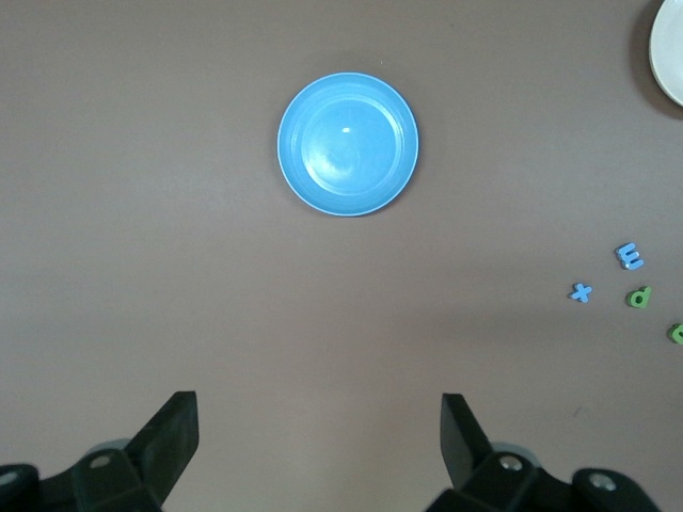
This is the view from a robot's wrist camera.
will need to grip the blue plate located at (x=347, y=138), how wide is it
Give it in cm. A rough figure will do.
20
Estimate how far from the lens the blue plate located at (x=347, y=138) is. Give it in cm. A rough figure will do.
60
